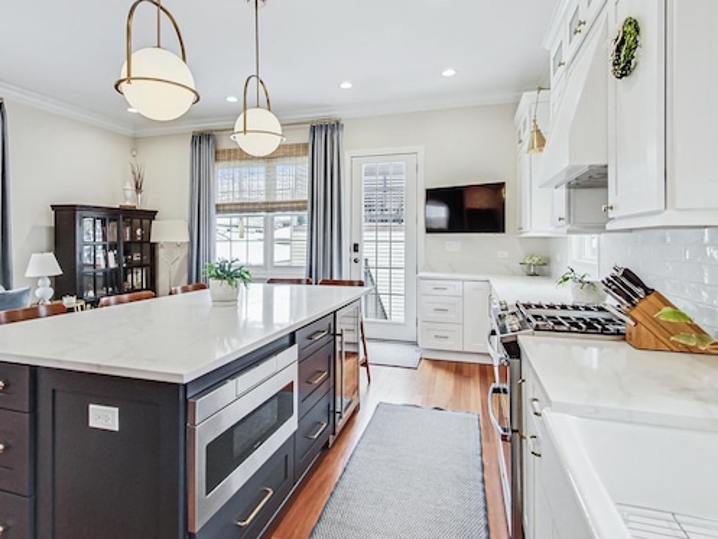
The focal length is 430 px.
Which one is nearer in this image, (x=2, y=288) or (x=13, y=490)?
(x=13, y=490)

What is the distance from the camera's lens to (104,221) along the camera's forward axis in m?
5.13

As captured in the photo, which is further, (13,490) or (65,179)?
(65,179)

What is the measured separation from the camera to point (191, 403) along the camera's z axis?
1.30 meters

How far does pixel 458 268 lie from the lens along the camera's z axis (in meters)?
5.07

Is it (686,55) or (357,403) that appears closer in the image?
(686,55)

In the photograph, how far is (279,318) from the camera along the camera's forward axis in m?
2.07

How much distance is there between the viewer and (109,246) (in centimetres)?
523

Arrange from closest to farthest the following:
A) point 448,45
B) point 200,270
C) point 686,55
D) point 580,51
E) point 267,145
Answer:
point 686,55, point 580,51, point 267,145, point 448,45, point 200,270

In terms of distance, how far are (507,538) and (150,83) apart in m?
2.63

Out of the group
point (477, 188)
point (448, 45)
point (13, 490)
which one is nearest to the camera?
point (13, 490)

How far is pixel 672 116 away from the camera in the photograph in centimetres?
120

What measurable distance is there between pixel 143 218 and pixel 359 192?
303cm

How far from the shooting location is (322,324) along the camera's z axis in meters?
2.41

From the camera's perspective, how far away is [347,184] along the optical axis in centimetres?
532

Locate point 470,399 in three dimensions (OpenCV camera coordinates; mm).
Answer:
(892, 1048, 3532)

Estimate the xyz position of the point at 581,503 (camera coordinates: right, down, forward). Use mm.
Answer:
(382, 403, 768)

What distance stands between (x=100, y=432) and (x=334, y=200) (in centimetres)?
413

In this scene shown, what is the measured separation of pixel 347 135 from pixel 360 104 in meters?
0.40

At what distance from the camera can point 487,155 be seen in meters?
4.92

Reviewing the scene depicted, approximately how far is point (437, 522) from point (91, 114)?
5.93m

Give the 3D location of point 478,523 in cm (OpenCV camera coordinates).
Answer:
(54, 116, 201)

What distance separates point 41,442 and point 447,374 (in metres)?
3.35
